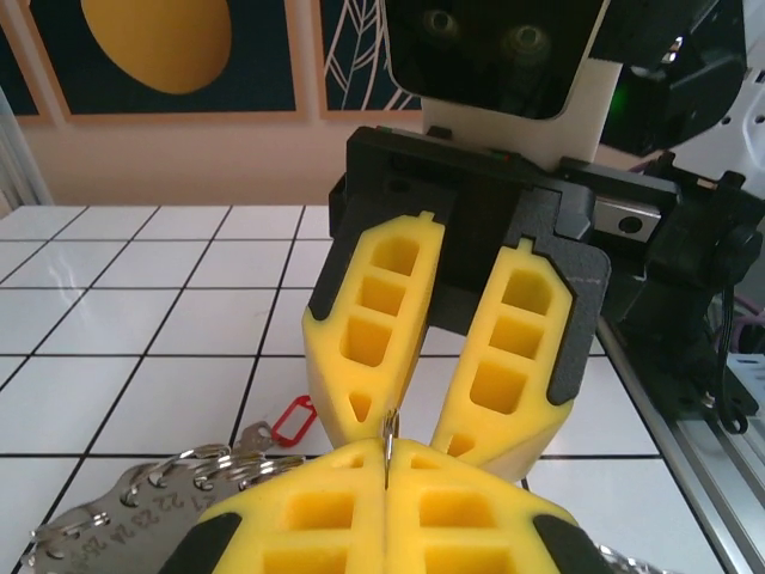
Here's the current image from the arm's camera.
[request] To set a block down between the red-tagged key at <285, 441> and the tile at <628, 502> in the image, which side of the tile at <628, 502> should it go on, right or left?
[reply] left
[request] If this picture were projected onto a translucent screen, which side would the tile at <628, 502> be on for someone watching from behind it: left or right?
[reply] left
